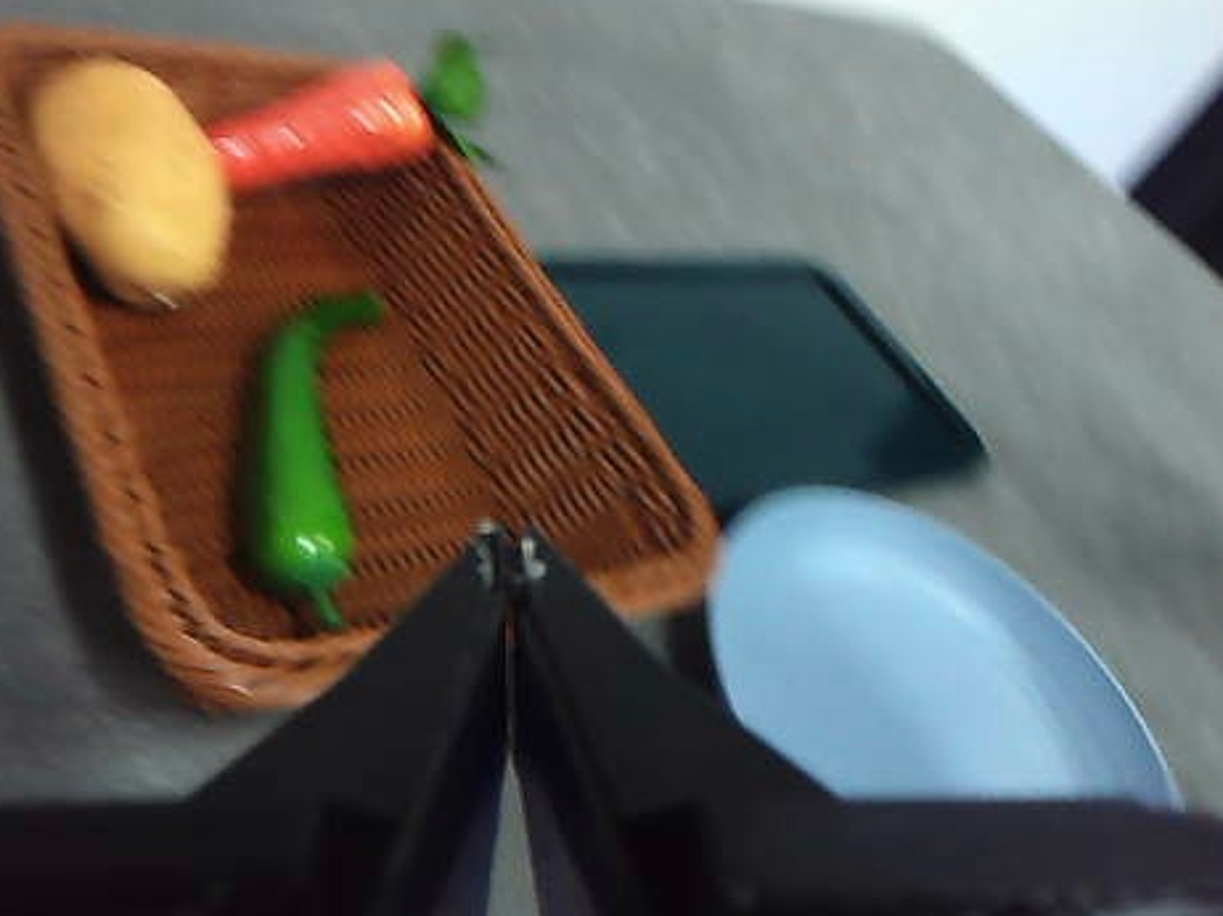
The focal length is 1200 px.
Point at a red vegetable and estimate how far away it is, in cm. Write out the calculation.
Position in the image: (358, 120)
Opposite edges: (306, 88), (335, 174)
Span in pixels = √((335 − 306)² + (174 − 88)²) = 91 px
Actual span ≈ 3.6 cm
Distance = focal length × actual span ÷ span in pixels = 1200 × 3.6 ÷ 91 = 47.5 cm
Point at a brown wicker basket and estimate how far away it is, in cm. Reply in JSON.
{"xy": [475, 406], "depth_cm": 46.2}
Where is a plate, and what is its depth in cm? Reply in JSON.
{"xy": [904, 668], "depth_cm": 48.1}
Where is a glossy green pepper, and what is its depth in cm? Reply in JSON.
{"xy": [297, 530], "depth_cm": 35.5}
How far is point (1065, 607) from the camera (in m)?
0.57
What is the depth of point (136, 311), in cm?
43.3
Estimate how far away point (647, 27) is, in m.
0.88
